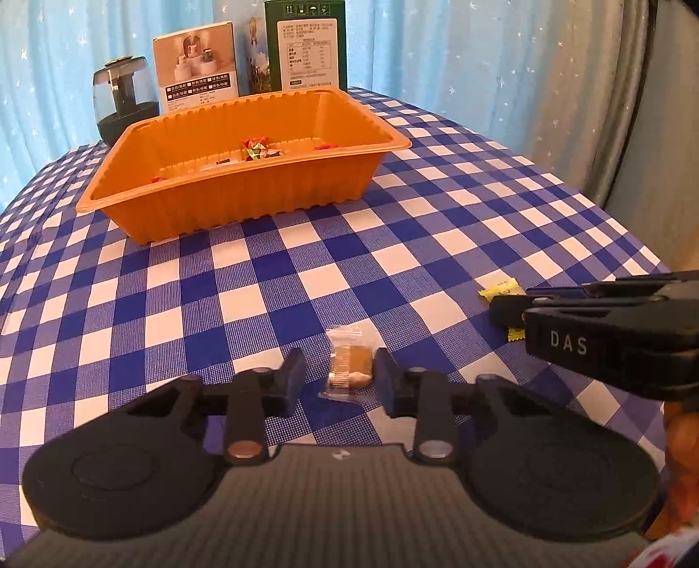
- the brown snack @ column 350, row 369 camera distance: 15.8 cm.
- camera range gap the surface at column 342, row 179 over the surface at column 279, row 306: 6.4 cm.
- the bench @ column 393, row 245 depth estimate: 25.0 cm.
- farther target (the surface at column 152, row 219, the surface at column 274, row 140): The surface at column 274, row 140.
